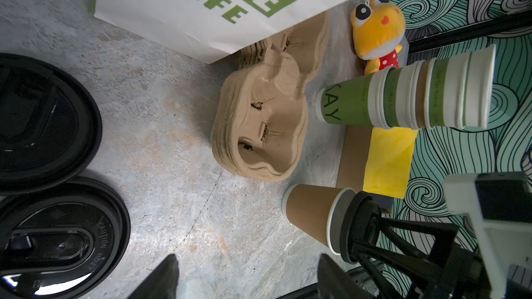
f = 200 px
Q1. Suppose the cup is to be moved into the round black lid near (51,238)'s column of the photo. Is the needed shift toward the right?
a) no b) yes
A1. a

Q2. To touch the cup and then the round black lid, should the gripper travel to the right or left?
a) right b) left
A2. b

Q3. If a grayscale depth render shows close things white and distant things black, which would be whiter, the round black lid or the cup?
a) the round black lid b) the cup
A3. a

